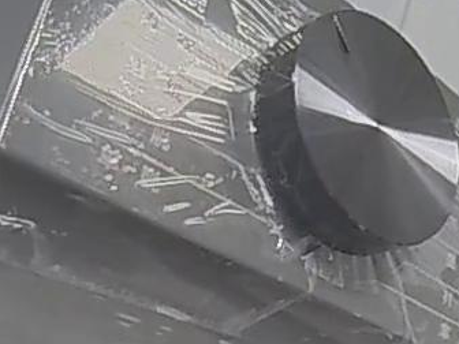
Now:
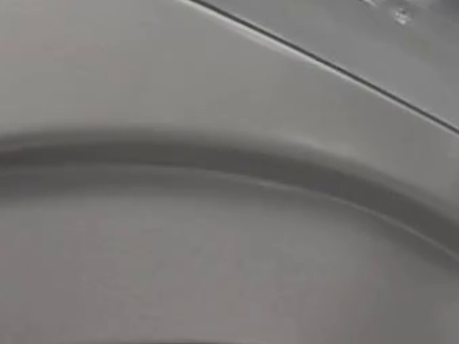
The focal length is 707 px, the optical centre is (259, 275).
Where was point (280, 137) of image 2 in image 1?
out of view
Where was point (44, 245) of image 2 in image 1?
out of view
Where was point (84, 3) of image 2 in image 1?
out of view
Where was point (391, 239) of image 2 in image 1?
out of view
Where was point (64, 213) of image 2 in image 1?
out of view
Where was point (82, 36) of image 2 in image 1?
out of view
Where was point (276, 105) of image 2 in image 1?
out of view
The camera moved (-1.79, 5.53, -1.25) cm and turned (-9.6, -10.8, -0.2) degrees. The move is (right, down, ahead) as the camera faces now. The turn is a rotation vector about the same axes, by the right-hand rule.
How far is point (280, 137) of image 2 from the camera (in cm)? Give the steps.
Match in image 1: out of view, so can't triangulate
Depth by eye ≈ 16.4 cm
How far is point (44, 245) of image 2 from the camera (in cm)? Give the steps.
Match in image 1: out of view, so can't triangulate
Depth by eye ≈ 15.5 cm
